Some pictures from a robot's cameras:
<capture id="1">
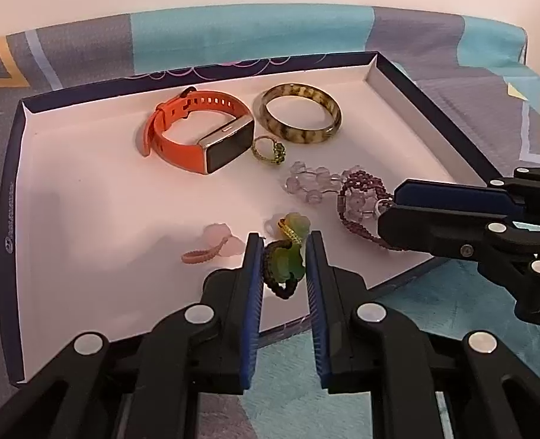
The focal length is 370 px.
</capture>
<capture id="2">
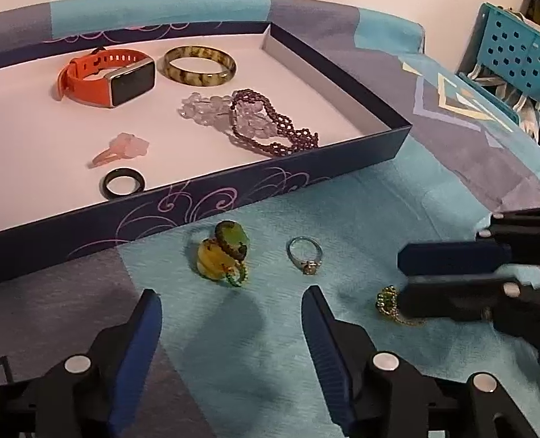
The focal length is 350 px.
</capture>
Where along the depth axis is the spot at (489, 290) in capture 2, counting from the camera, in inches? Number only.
4.8
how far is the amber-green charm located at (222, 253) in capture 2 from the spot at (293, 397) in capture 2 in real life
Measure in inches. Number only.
2.7
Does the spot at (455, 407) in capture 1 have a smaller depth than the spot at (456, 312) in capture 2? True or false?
true
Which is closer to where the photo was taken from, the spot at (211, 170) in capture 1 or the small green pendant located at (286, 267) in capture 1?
small green pendant located at (286, 267) in capture 1
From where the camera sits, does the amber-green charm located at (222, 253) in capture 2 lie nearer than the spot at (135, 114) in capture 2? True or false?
true
